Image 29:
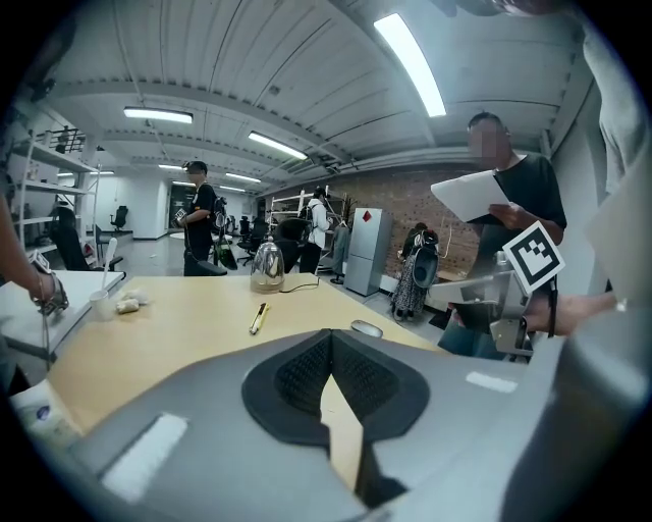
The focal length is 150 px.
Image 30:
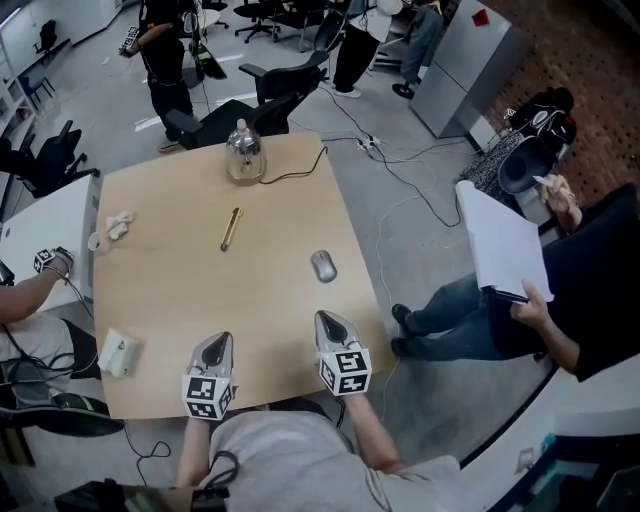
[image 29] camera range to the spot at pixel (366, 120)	1.93 m
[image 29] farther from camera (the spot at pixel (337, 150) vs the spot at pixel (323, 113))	The spot at pixel (337, 150)
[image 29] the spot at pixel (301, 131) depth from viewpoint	2.29 m
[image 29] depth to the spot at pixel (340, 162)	3.26 m
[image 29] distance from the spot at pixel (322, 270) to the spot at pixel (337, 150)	2.73 m
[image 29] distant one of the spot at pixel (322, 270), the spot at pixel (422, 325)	The spot at pixel (322, 270)
